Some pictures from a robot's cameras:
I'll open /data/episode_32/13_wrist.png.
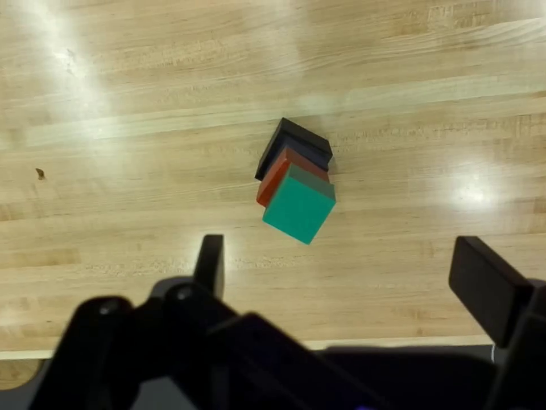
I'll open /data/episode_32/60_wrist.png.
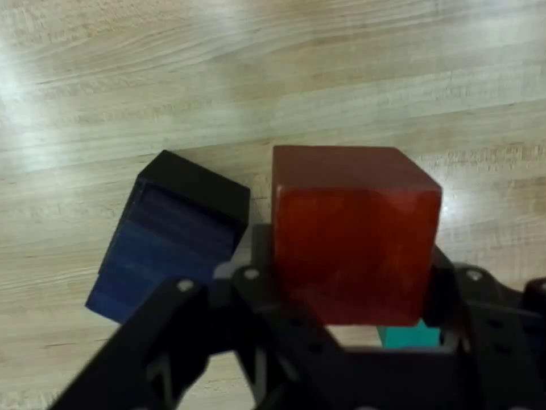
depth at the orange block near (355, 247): 129 millimetres
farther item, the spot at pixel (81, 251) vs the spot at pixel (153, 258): the spot at pixel (81, 251)
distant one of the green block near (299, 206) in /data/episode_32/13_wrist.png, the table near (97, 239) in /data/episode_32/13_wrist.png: the table
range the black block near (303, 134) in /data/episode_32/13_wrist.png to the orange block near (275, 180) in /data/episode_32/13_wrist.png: 115 millimetres
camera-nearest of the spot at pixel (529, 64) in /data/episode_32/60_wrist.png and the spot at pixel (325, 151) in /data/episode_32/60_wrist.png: the spot at pixel (325, 151) in /data/episode_32/60_wrist.png
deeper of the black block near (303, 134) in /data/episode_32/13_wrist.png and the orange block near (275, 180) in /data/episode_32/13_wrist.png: the black block
